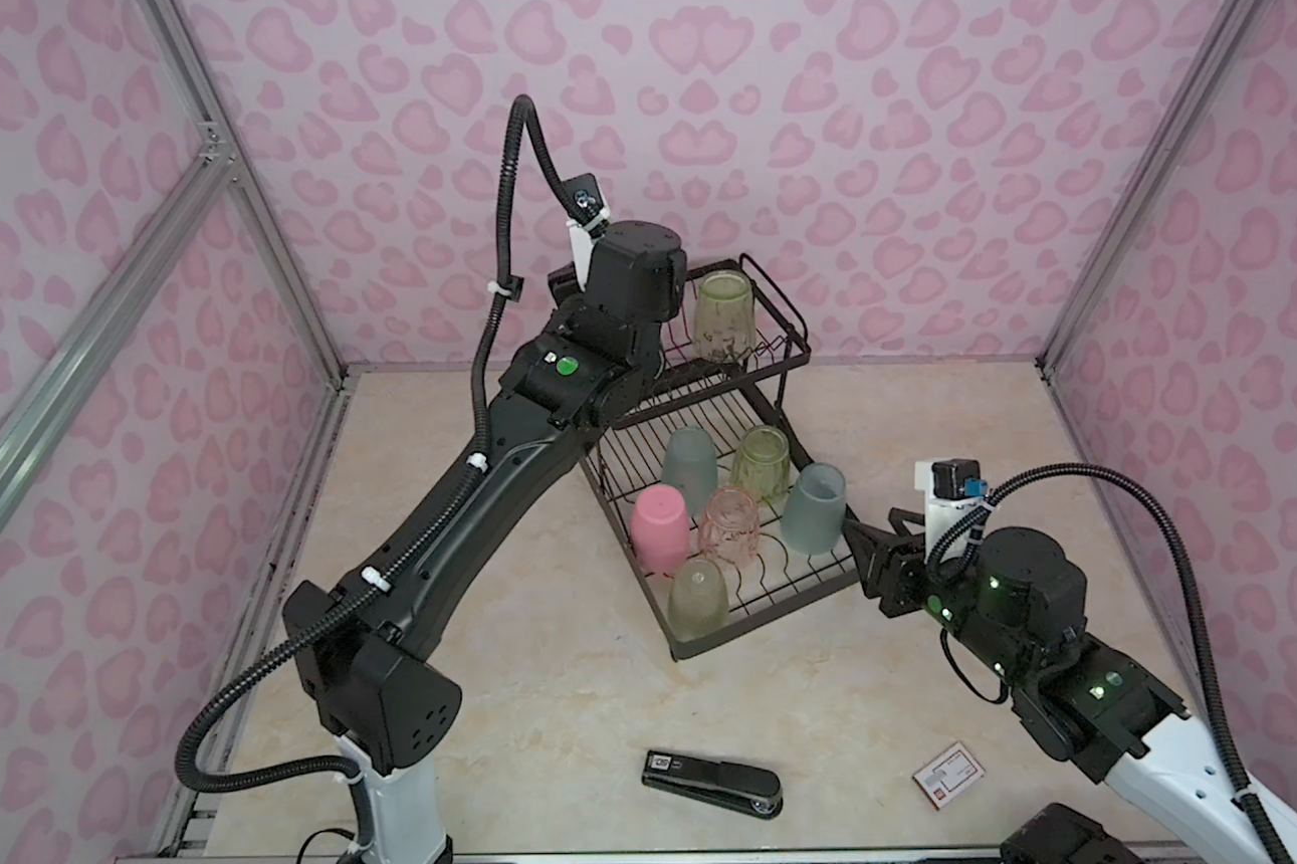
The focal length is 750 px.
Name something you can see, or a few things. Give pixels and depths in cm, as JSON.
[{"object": "yellow-green cup front", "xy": [698, 589], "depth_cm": 85.3}, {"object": "yellow-green clear cup", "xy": [759, 462], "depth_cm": 96.8}, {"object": "clear pink plastic cup", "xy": [727, 519], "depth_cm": 97.0}, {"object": "opaque pink cup", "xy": [658, 515], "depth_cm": 89.5}, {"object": "yellow-green cup", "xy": [724, 299], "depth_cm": 91.2}, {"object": "small red white card", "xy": [953, 771], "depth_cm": 82.2}]
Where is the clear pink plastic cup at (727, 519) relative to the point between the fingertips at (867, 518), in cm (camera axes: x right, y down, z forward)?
-11.8, 2.8, 21.9
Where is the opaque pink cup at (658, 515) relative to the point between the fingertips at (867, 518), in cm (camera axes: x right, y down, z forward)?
-20.8, 1.4, 14.4
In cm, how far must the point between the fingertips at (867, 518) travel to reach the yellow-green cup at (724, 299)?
32.0
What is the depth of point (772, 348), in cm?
96.5
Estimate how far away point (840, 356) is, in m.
1.26
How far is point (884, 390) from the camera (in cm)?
120.1
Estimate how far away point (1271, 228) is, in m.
0.84
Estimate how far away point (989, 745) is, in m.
0.85
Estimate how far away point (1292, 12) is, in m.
0.80
